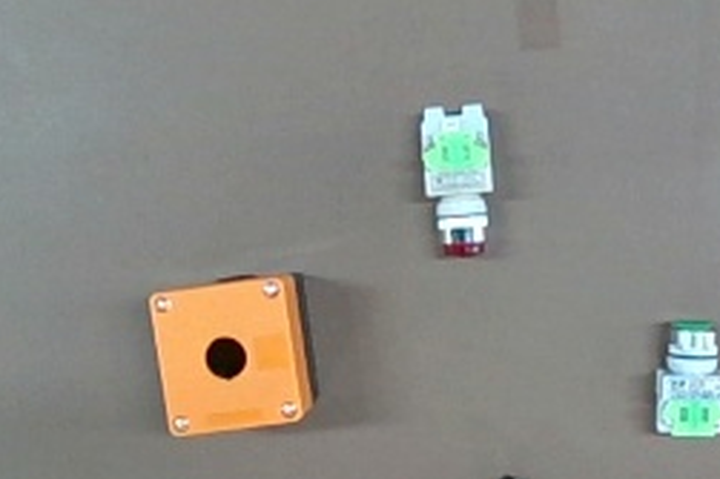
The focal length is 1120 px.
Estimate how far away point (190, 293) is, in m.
0.58
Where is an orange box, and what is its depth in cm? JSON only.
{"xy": [236, 362], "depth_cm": 58.9}
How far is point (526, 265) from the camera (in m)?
0.64
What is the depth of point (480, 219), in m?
0.62
